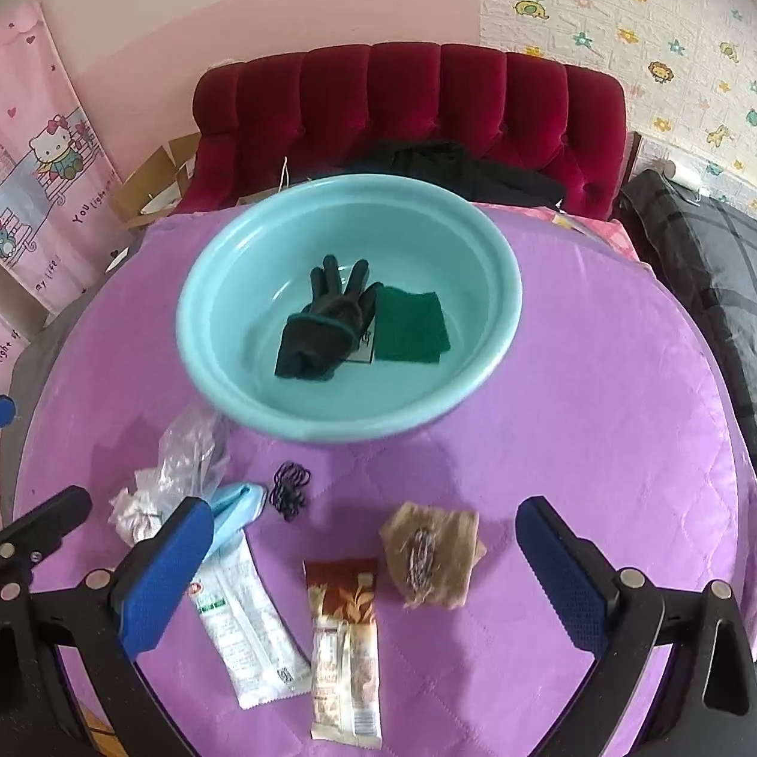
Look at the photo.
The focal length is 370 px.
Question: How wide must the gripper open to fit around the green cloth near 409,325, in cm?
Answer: ~6.5 cm.

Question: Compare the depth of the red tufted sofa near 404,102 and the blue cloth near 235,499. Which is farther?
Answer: The red tufted sofa.

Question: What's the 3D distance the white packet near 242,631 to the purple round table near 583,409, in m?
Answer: ~0.338 m.

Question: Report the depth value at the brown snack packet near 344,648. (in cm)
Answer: ~21.8 cm.

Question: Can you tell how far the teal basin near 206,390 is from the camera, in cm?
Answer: ~22.9 cm.

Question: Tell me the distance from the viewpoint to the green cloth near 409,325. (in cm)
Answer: ~33.5 cm.

